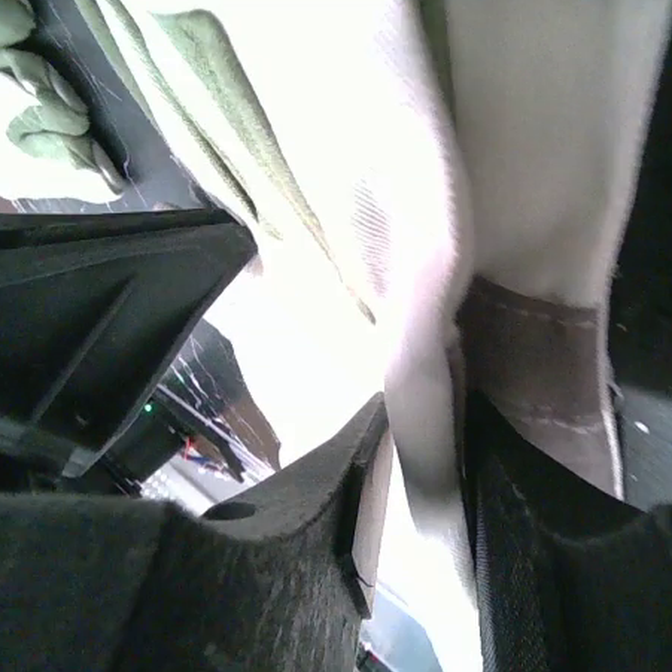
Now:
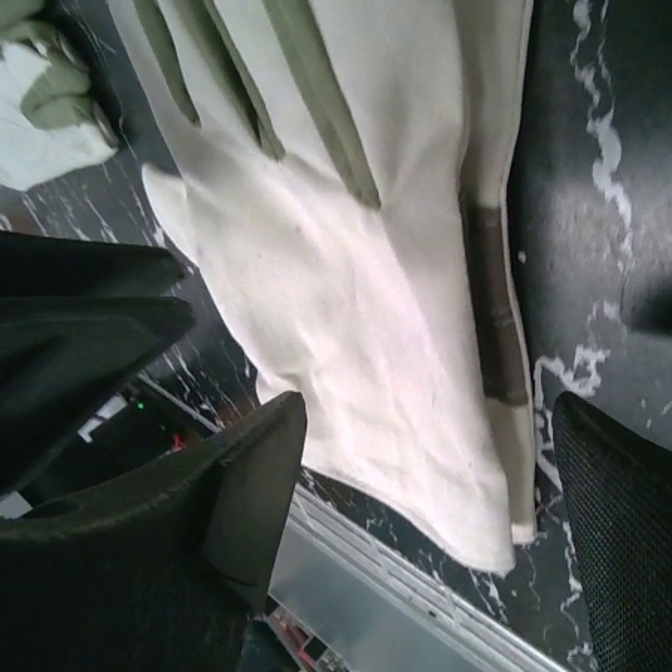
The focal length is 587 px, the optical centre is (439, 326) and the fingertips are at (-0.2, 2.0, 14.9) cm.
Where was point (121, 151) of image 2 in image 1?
[126, 190]
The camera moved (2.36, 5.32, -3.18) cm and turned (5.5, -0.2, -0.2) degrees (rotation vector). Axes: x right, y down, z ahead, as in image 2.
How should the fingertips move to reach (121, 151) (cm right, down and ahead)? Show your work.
In image 1: (126, 190)
Lens distortion: small
With the camera's turn undone = (126, 190) rotated by (-5.5, 0.2, 0.2) degrees = (134, 247)
Parallax in y = 247 - 151 = 96 px
Pixels from centre = 247 - 326 = -79 px
Depth = (focal length * move down - pixels from centre * move ahead) / parallax = (587 * 5.32 - (-79) * (-3.18)) / 96 = (3122.84 - 251.22) / 96 = 2871.62 / 96 = 29.9 cm
Right of the camera ~ -16.4 cm
Down from the camera ~ -9.1 cm
Offset = (right, down, depth) - fingertips = (-16.4, -9.1, 29.9) - (-0.2, 2.0, 14.9) = (-16.2, -11.1, 15.0) cm
Would closing now pinch that exact spot? no
